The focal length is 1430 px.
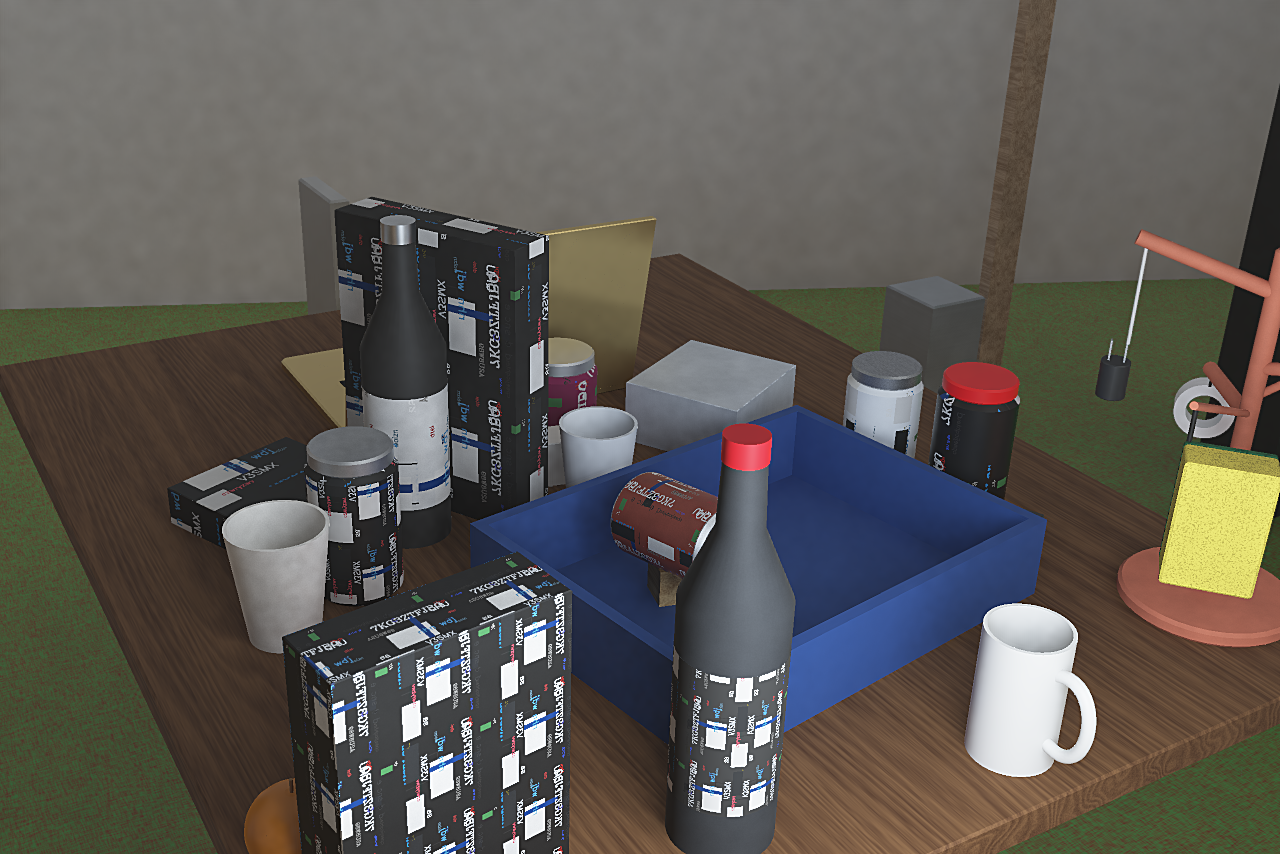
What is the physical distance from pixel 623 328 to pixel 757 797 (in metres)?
0.755

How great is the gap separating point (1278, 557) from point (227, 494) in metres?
2.167

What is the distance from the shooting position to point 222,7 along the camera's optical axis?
348.4 cm

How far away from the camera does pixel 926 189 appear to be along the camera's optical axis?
3977mm

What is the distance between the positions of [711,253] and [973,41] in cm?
89.2

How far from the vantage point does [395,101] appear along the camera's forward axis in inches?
143.54

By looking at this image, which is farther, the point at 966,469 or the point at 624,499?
the point at 966,469

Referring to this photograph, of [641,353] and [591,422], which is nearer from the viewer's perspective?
[591,422]

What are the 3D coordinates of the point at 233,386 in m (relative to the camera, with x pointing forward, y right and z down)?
(1.630, -0.462, -0.046)

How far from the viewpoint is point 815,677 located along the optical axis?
3.581 ft

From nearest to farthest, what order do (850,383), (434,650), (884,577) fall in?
(434,650)
(884,577)
(850,383)

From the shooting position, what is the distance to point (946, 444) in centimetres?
134.5

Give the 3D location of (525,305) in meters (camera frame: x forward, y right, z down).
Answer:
(1.265, -0.101, -0.107)

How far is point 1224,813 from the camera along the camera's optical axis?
2084 mm

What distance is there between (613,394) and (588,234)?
0.218 meters

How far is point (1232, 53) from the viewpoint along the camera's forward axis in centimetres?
394.6

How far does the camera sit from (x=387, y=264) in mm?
1226
